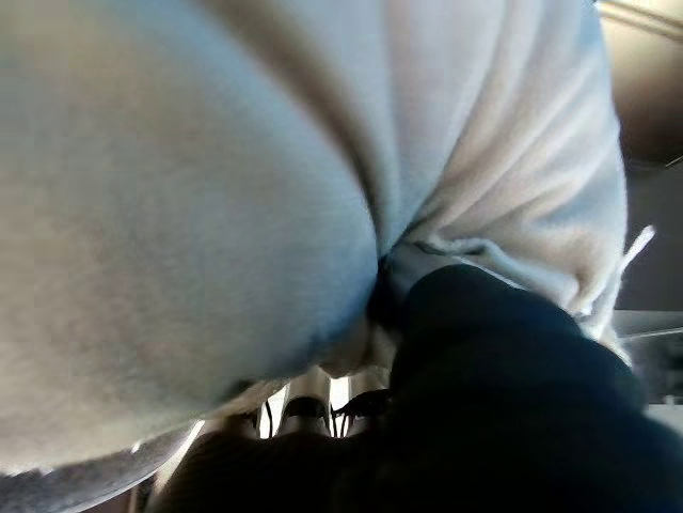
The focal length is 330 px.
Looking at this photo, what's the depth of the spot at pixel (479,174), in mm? 76 millimeters
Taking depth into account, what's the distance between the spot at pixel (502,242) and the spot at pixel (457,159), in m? 0.024 meters
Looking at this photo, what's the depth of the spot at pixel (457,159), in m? 0.076 meters
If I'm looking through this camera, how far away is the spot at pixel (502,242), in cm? 8.2 centimeters
